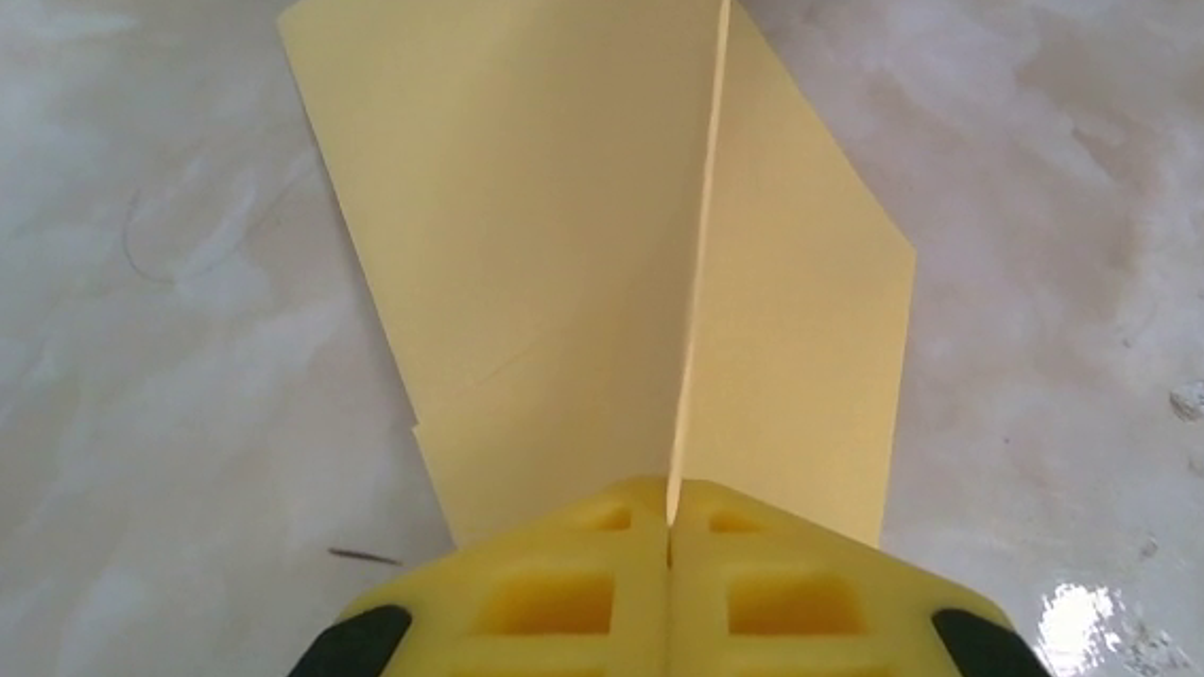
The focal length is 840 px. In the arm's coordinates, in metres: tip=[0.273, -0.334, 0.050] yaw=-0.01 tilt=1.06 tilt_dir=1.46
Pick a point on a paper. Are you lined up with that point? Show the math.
Paper: at (512, 77)
Going straight down, the gripper lands at: (631, 583)
Gap right in the image ≈ -0.027 m
Gap up in the image ≈ 0.093 m
Image right, in the arm's axes = (cos(yaw), sin(yaw)) = (cos(-0.01), sin(-0.01)) = (1.000, -0.010)
Image up, in the arm's axes = (-sin(yaw), cos(yaw)) = (0.010, 1.000)
Move = gap right × image right + gap up × image up = -0.027 × (1.000, -0.010) + 0.093 × (0.010, 1.000) = (-0.026, 0.093) m
Goal = tip + move = (0.273, -0.334) + (-0.026, 0.093) = (0.247, -0.241) m
Distance to move = √((-0.026)² + 0.093²) = 0.097 m
Lined up (within 0.02 m)? 0.097 ≥ 0.02, so no
